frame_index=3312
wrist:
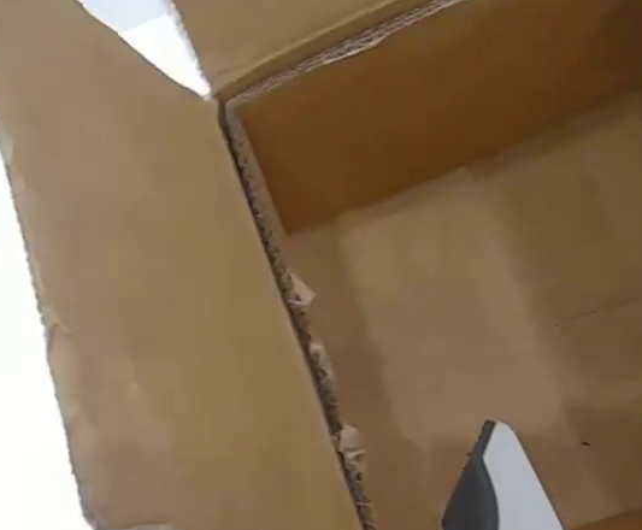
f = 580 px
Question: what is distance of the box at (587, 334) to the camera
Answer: The camera is 0.357 m from the box at (587, 334).

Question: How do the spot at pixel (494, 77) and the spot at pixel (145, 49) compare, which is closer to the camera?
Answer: The nearer one is the spot at pixel (494, 77).

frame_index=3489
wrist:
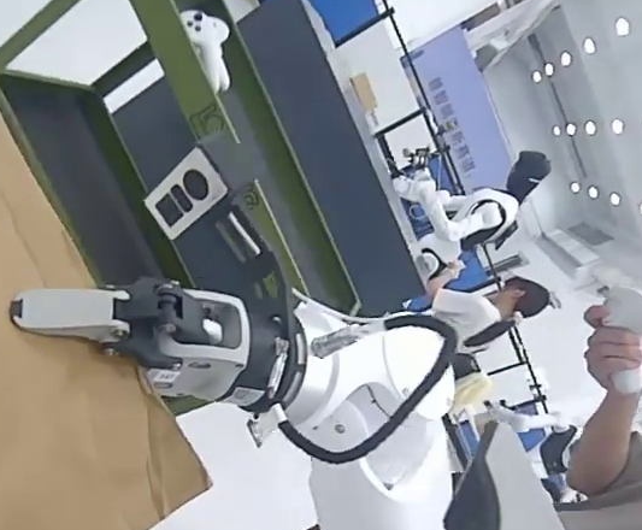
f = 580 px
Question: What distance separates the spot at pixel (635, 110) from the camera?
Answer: Somewhere near 6.920 m.

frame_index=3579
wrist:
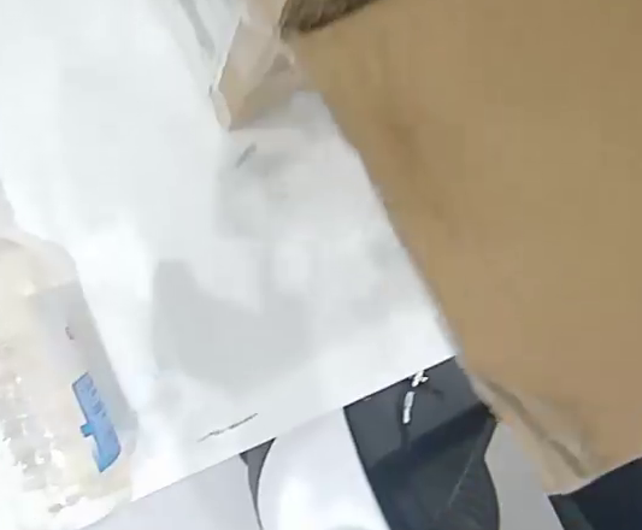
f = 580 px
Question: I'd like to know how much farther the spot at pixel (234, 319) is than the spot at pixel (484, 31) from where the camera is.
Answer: Roughly 0.164 m.

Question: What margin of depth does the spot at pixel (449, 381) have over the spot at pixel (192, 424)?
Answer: Roughly 0.446 m farther from the camera.

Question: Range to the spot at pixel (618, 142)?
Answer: The camera is 0.153 m from the spot at pixel (618, 142).

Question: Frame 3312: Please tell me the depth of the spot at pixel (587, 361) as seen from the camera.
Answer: The depth is 0.352 m.

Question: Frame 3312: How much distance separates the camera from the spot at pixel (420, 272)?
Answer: It's 0.373 m away.

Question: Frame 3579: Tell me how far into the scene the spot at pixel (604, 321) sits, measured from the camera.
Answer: 0.149 m.

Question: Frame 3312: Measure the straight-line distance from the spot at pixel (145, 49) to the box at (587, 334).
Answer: The distance is about 0.351 m.

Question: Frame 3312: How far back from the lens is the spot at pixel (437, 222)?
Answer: The camera is 0.379 m from the spot at pixel (437, 222).

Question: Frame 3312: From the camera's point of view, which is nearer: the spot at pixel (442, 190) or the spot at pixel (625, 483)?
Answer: The spot at pixel (625, 483), it seems.

